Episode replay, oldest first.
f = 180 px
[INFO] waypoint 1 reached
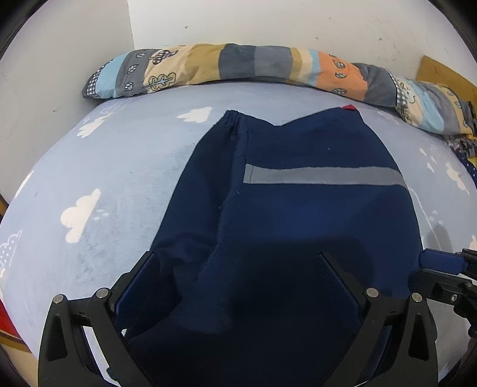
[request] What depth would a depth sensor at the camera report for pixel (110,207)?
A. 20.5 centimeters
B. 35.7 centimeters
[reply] A
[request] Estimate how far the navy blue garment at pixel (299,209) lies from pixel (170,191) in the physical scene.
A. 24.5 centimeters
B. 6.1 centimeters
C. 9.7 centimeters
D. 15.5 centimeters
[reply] D
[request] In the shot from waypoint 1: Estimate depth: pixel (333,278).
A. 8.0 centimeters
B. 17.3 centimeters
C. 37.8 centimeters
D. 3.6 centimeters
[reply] A
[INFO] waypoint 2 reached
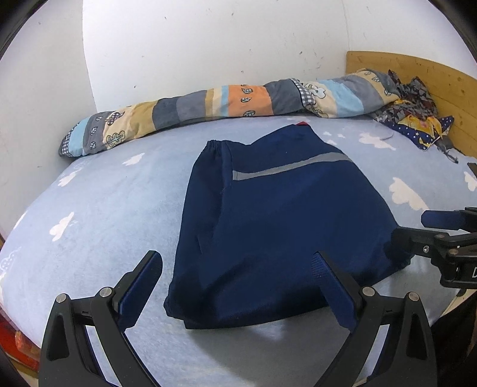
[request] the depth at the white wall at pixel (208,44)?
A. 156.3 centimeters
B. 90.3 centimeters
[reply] B
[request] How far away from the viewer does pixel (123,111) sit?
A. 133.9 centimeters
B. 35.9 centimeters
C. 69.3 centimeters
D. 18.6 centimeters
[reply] C
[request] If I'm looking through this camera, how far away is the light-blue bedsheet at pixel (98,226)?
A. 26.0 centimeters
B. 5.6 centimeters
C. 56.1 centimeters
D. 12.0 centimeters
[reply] A
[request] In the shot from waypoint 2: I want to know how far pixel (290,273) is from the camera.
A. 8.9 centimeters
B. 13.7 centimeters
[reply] B
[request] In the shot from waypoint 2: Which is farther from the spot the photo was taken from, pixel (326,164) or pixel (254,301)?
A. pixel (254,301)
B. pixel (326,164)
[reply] B
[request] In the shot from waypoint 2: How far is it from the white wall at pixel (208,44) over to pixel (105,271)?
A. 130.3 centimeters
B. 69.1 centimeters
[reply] A
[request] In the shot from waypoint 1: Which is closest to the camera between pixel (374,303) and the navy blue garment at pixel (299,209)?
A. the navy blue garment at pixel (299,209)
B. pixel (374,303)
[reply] B
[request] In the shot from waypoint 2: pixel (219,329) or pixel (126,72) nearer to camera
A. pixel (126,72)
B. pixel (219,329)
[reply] B
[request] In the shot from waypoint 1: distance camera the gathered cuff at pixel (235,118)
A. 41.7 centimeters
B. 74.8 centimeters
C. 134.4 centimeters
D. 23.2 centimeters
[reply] D
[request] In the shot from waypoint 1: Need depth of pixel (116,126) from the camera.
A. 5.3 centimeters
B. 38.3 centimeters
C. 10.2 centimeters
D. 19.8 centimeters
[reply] B
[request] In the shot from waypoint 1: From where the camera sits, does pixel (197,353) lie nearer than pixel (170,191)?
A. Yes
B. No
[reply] A
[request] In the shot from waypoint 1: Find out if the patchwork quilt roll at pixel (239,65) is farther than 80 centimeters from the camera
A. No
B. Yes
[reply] A
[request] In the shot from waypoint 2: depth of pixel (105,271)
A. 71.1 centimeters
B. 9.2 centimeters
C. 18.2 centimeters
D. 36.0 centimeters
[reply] C
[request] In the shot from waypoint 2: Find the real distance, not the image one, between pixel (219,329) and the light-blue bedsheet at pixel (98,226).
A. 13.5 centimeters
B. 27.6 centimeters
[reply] B
